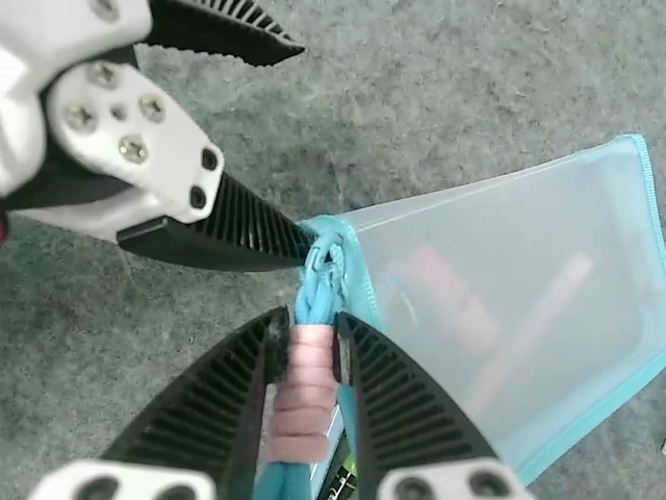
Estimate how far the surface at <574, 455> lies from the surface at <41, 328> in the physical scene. Straight line: 27.3 cm.
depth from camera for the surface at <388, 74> Depth: 25.9 cm.
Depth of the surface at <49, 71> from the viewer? Somewhere near 8.4 cm.
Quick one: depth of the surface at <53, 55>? The surface at <53, 55> sits about 8.3 cm away.
